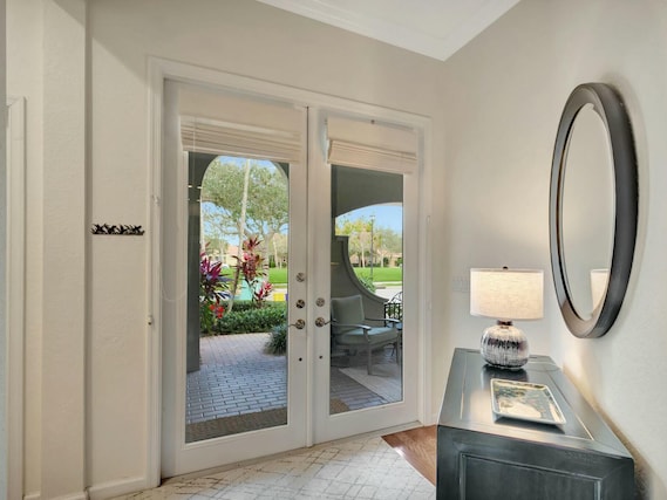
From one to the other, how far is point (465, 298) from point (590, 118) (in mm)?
1469

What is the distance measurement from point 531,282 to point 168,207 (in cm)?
202

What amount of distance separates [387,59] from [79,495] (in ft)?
10.6

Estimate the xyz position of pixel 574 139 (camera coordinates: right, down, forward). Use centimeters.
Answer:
(108, -49, 155)

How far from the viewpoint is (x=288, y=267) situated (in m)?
2.44

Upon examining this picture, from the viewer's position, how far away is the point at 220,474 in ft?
7.01

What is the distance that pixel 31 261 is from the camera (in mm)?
1830

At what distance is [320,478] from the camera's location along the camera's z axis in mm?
2089

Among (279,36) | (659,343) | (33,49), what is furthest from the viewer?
(279,36)

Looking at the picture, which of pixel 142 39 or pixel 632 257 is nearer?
pixel 632 257

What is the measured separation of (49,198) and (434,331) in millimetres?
2535

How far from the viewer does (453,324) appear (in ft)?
8.80

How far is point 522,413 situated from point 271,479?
1565mm

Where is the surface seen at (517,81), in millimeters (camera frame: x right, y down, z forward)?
(1142, -1045, 2169)

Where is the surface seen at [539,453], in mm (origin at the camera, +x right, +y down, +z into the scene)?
(590, 583, 997)

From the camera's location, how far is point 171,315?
2147 millimetres

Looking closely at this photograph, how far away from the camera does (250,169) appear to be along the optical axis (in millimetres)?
2357

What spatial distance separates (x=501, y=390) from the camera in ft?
4.54

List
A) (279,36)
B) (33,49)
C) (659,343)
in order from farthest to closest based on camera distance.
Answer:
(279,36)
(33,49)
(659,343)

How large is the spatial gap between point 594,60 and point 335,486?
8.02 ft

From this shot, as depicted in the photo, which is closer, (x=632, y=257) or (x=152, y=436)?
(x=632, y=257)

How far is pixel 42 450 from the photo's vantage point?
1.82 meters
